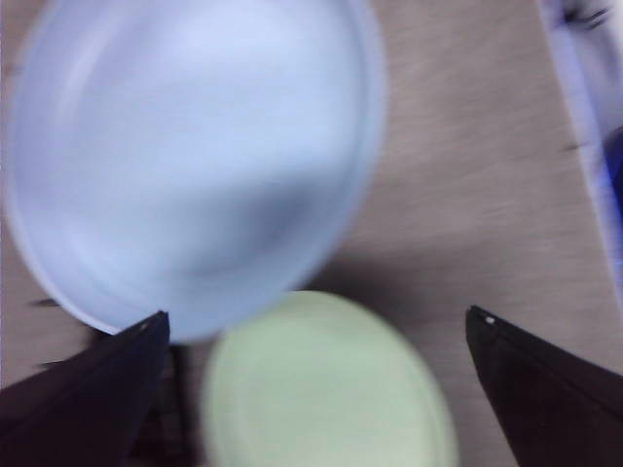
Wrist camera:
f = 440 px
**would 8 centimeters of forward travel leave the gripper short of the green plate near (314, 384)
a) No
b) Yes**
b)

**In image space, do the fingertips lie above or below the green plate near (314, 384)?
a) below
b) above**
b)

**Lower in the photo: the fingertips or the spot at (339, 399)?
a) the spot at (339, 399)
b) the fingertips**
a)

